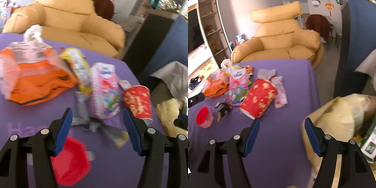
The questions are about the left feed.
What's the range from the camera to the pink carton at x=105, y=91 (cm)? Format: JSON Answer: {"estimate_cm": 21.8}
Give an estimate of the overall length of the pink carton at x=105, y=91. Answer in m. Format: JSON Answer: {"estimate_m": 0.117}
